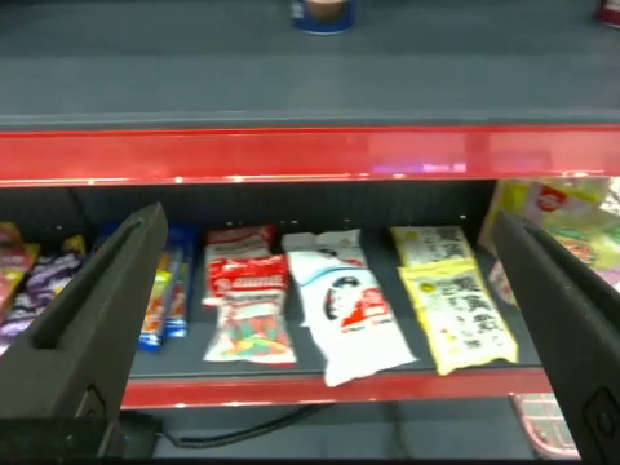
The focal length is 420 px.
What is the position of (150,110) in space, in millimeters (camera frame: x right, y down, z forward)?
(-118, -90, 313)

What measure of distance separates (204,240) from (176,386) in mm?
266

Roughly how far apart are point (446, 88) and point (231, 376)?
1.470 feet

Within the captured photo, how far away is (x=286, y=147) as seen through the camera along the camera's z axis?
0.307 meters

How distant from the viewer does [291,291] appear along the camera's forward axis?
67.8 centimetres

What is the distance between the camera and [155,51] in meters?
0.405

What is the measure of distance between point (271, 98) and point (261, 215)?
1.419ft

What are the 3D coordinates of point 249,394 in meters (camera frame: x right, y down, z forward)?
(-0.085, 0.228, 0.592)

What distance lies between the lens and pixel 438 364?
605mm

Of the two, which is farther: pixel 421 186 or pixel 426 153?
pixel 421 186

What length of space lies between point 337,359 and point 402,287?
18.5 centimetres

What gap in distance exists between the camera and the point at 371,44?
419 mm

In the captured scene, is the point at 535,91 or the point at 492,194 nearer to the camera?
the point at 535,91

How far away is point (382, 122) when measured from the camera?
0.310 metres

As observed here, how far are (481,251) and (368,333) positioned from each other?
1.012 feet

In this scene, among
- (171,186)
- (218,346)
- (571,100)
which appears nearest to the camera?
(571,100)

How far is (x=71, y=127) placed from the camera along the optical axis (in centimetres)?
30.1

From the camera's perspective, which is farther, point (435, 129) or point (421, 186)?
point (421, 186)

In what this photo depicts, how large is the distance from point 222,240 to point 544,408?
31.98 inches

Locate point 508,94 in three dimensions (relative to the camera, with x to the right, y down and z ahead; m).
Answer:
(0.156, -0.108, 0.340)

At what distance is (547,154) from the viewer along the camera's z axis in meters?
0.318

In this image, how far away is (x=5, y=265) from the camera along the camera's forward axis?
0.697 meters

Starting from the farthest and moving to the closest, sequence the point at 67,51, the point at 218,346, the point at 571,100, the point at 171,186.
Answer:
the point at 171,186 > the point at 218,346 > the point at 67,51 > the point at 571,100
